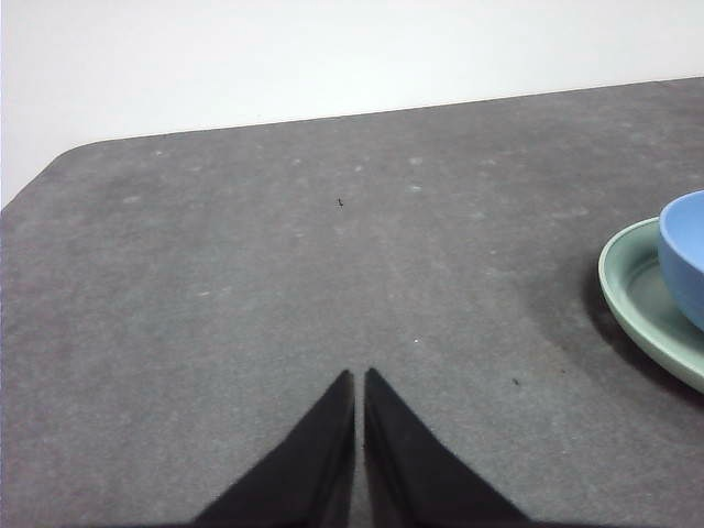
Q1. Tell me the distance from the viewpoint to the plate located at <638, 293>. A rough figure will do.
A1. Approximately 12 inches

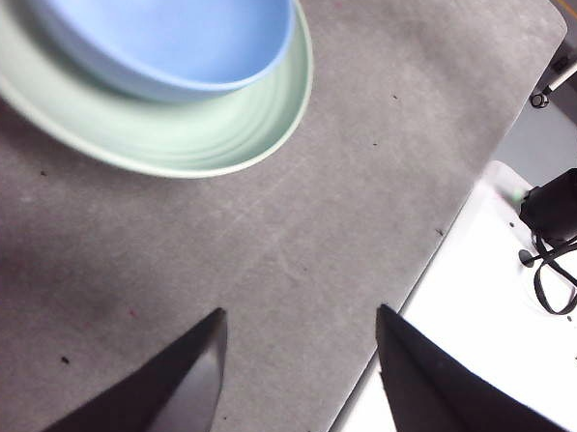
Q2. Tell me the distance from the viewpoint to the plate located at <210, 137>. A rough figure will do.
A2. Approximately 13 inches

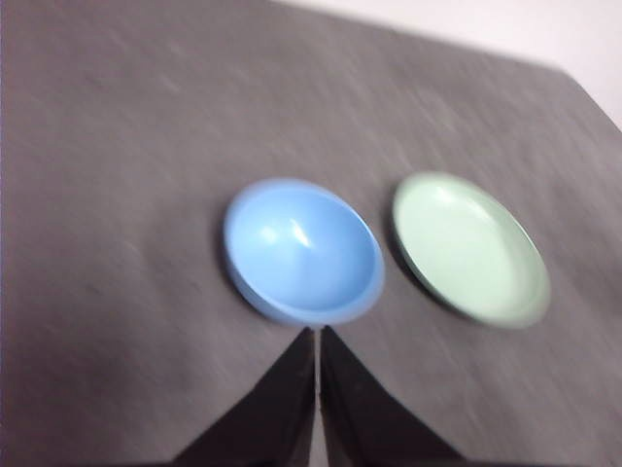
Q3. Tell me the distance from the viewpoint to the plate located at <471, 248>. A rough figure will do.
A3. Approximately 21 inches

